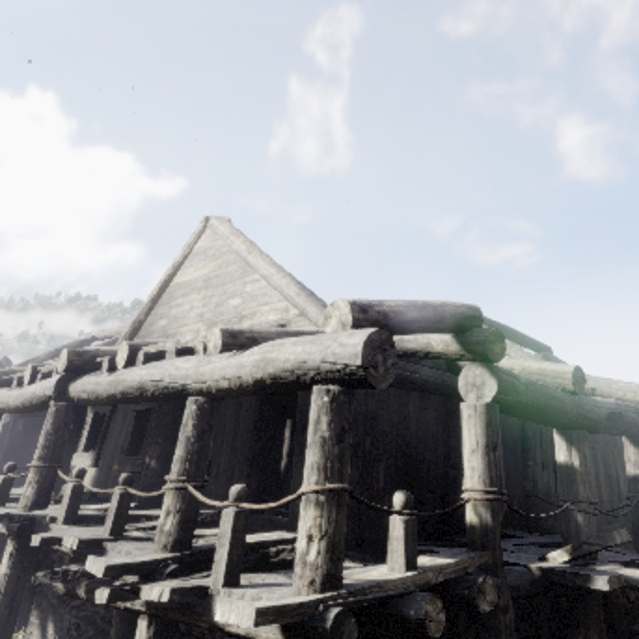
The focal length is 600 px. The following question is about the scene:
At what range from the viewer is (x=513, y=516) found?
10.8m

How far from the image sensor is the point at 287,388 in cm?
636

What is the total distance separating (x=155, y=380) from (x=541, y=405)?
517cm

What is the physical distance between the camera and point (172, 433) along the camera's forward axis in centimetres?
1144

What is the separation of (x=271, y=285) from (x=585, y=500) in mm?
6093

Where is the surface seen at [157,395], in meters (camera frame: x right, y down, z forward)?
(-2.19, 1.03, 8.31)

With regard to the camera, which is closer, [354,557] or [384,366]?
[384,366]

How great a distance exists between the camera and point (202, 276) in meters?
13.0

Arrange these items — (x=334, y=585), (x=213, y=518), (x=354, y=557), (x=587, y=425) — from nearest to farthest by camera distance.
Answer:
1. (x=334, y=585)
2. (x=354, y=557)
3. (x=587, y=425)
4. (x=213, y=518)

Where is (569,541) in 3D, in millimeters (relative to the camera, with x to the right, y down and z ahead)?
(3355, 2956, 8120)

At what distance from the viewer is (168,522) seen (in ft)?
22.9

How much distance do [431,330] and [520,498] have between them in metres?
5.60

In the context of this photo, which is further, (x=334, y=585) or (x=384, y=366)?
(x=384, y=366)

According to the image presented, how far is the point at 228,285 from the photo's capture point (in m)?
12.1

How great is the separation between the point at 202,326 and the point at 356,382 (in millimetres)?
7525

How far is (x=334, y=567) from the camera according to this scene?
17.0 ft

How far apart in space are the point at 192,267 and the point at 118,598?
27.4 ft

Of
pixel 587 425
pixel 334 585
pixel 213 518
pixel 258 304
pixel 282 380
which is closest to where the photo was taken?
pixel 334 585

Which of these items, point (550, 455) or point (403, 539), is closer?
point (403, 539)

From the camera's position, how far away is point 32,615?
13834mm

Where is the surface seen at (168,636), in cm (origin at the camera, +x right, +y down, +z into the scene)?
(-158, 333, 666)

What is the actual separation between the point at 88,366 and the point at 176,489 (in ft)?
15.0

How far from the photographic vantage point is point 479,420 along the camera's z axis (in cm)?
706
